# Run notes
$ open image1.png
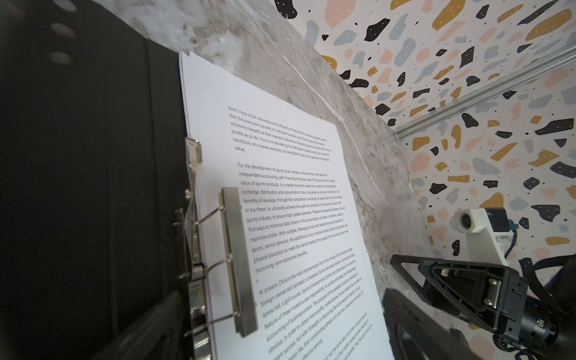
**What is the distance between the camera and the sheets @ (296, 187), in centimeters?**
The camera is 19.1 centimetres from the sheets @ (296, 187).

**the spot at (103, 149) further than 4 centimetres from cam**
yes

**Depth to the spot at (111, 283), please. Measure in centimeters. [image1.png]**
It's about 8.1 centimetres away.

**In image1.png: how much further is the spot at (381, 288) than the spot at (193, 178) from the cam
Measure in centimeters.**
The spot at (381, 288) sits 14.7 centimetres further back.

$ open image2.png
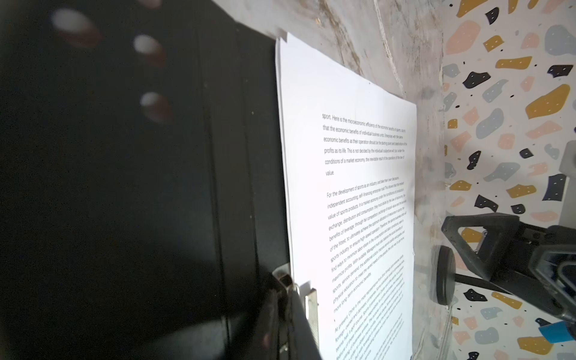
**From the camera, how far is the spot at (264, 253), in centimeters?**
About 9.3 centimetres from the camera.

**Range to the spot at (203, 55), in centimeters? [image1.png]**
The camera is 15.7 centimetres from the spot at (203, 55).

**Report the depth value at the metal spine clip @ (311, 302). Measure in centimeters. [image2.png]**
Roughly 11.6 centimetres from the viewpoint.

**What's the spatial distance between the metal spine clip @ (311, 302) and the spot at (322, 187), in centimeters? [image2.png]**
The distance is about 6.2 centimetres.

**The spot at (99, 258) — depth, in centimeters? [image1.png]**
The spot at (99, 258) sits about 8.1 centimetres away.

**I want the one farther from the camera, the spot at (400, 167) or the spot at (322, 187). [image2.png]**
I think the spot at (400, 167).

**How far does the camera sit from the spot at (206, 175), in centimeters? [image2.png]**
Its depth is about 7.4 centimetres.

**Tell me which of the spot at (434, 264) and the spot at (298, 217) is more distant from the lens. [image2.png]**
The spot at (434, 264) is further away.

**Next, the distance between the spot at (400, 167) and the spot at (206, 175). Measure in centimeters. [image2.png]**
Straight line: 22.7 centimetres.

